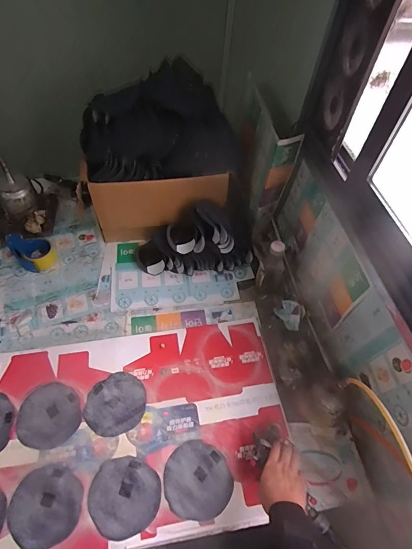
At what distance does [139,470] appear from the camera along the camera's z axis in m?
0.737

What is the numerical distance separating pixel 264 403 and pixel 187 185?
640mm

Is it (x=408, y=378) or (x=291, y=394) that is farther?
(x=291, y=394)

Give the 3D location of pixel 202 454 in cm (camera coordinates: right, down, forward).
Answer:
(-0.8, 41.4, 75.9)

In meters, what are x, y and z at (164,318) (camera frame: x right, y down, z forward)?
(-0.123, 0.129, 0.966)

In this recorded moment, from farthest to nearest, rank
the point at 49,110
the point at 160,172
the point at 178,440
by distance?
1. the point at 49,110
2. the point at 160,172
3. the point at 178,440

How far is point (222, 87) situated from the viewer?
68.02 inches

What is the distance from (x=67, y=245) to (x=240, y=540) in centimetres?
116.6

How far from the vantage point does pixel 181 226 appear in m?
0.985

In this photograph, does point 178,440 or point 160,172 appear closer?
point 178,440

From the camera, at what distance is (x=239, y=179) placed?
41.45 inches

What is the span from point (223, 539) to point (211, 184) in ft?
3.884

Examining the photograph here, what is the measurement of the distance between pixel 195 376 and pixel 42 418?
38.9 centimetres

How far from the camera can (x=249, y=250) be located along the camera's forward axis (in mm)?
1056

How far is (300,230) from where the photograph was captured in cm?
100.9

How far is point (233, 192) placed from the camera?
1.073 metres

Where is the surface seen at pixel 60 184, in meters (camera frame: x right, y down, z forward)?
(-0.572, -0.354, 1.298)

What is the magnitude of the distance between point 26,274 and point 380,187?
1009mm

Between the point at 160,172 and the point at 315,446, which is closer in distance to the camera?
the point at 315,446

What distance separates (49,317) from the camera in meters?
0.963

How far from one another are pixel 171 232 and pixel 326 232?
1.453 feet

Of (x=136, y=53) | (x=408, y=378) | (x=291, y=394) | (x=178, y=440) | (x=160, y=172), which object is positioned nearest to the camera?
(x=408, y=378)

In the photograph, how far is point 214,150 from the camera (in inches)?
36.83
